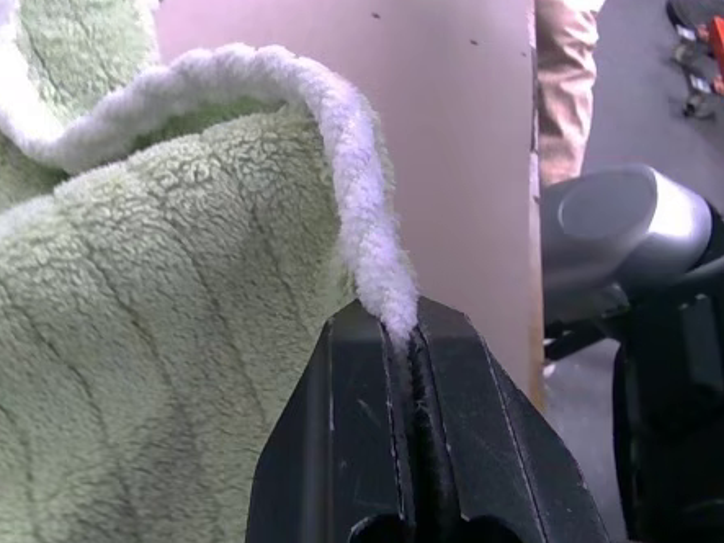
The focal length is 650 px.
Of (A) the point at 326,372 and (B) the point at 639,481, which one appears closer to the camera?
(A) the point at 326,372

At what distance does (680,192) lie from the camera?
38.3 centimetres

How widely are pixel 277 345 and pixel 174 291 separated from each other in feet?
0.061

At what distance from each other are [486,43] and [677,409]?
0.177 m

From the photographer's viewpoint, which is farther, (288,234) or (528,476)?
(288,234)

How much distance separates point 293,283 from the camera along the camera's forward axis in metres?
0.104

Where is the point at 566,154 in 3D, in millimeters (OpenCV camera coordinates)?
(306, -176, 978)

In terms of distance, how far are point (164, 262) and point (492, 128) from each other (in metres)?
0.135

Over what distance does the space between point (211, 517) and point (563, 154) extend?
0.963 m

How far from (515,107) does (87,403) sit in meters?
0.167

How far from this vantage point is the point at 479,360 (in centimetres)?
7.6

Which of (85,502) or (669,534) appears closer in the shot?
(85,502)

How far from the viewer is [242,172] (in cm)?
10.1

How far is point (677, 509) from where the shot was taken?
0.914 ft

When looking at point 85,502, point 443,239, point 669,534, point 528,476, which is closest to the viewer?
point 528,476

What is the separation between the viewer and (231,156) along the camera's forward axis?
0.102 meters

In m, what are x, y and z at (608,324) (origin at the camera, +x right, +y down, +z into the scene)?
(0.144, 0.031, 0.383)

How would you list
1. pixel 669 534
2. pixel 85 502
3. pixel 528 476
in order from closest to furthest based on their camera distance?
1. pixel 528 476
2. pixel 85 502
3. pixel 669 534

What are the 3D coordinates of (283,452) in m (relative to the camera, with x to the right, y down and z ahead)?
(-0.008, 0.019, 0.066)

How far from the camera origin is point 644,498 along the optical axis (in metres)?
0.299

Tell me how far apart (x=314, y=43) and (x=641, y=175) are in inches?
10.14

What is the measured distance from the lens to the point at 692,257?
0.369 m

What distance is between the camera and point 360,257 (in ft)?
0.286
